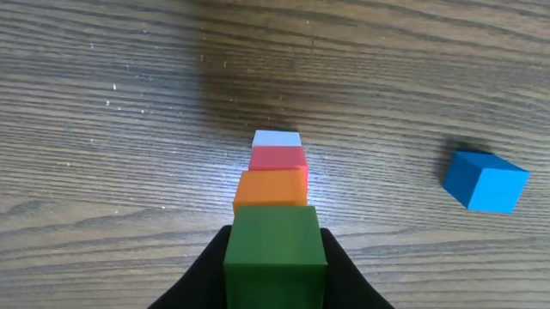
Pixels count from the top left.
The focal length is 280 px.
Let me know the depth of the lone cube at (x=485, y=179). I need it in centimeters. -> 15.0
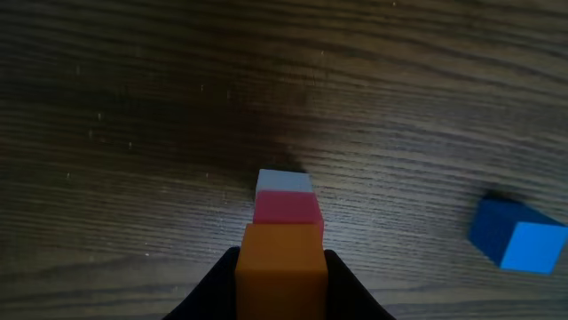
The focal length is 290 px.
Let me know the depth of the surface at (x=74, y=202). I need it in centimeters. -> 15.7
